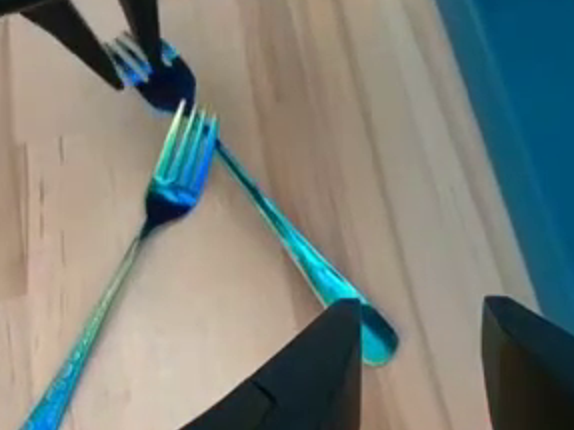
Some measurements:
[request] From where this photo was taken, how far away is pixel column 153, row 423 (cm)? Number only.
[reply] 26.8
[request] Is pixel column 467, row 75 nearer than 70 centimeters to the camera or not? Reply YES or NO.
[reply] YES
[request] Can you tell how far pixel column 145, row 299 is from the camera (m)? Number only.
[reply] 0.286
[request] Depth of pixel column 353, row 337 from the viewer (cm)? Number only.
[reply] 8.8
